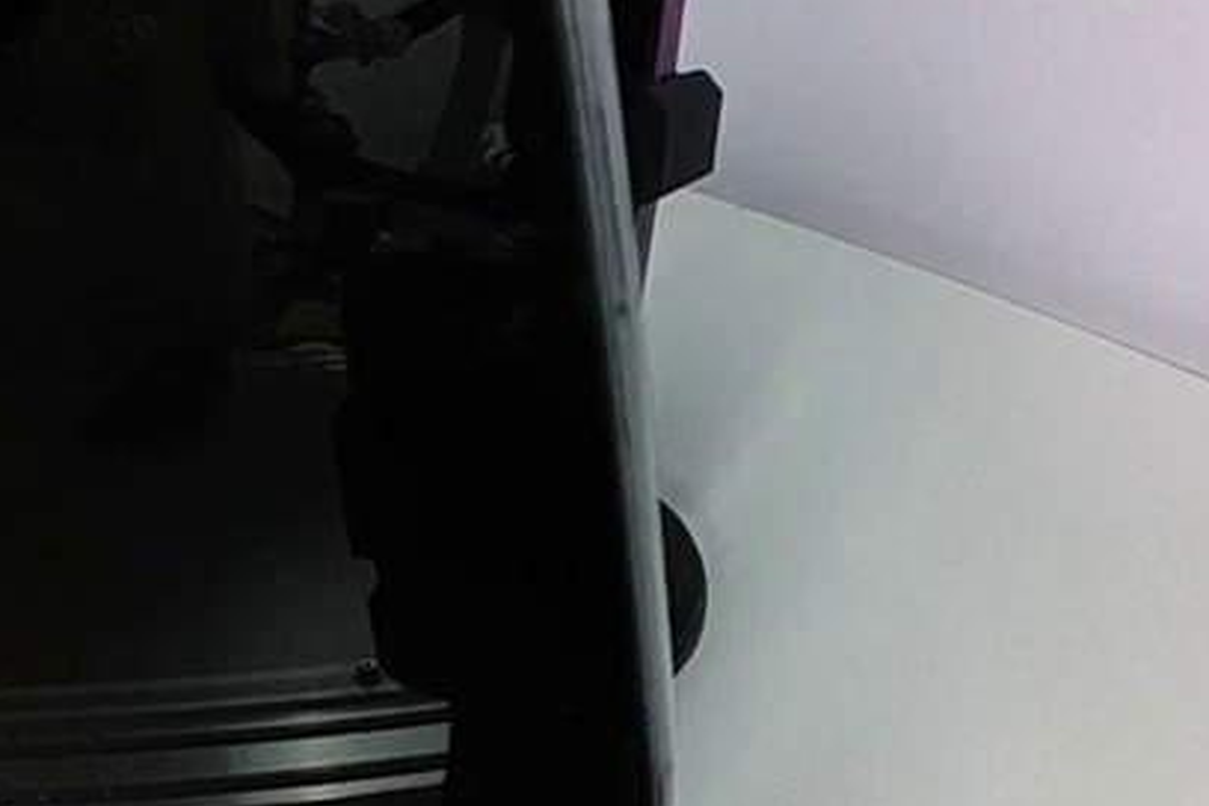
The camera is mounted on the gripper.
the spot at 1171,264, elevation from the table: 4.2 centimetres
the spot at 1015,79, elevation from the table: 11.5 centimetres
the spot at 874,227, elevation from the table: 0.0 centimetres
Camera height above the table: 29.4 centimetres
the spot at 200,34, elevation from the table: 27.8 centimetres
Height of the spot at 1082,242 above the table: 3.6 centimetres
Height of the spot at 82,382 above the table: 25.8 centimetres
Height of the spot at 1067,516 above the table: 0.0 centimetres
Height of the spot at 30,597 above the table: 24.1 centimetres
